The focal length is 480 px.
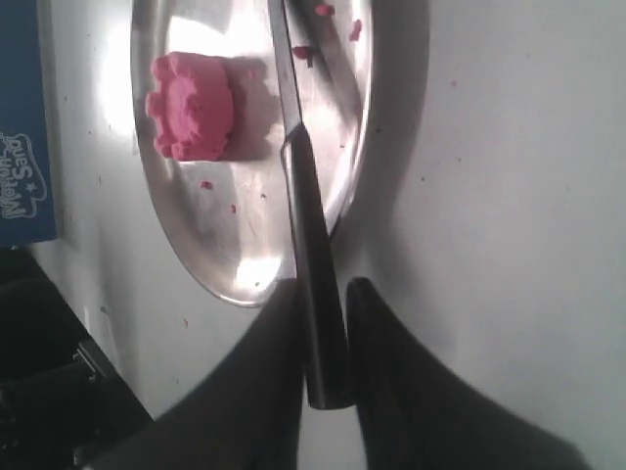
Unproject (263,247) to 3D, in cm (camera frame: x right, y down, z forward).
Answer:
(-2.8, 2.0, 27.6)

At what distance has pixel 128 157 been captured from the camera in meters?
0.448

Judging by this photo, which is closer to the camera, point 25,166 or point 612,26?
point 612,26

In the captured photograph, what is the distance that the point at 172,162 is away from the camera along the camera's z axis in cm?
36.1

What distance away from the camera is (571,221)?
0.149 meters

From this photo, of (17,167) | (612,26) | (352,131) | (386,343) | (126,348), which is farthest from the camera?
(17,167)

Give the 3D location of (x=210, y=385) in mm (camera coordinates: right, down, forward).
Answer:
(-16, 28, 78)

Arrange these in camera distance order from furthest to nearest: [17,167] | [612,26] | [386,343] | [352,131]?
[17,167] > [352,131] > [612,26] > [386,343]

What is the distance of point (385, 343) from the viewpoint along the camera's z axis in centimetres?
8.8

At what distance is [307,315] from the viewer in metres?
0.111

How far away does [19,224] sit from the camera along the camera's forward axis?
25.85 inches

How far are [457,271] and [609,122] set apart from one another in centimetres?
7.1

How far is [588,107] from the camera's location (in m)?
0.144

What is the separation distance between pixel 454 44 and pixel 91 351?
534 mm

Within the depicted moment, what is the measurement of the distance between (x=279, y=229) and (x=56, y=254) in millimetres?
565

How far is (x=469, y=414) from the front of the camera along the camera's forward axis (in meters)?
0.066

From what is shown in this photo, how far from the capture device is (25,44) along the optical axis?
65.0cm

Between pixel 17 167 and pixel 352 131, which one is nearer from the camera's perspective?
pixel 352 131

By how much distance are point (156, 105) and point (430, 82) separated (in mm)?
192

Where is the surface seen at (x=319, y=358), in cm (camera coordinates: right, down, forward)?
(0.2, 3.2, 10.7)

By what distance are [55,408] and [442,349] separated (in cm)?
50.6

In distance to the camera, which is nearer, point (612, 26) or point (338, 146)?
point (612, 26)
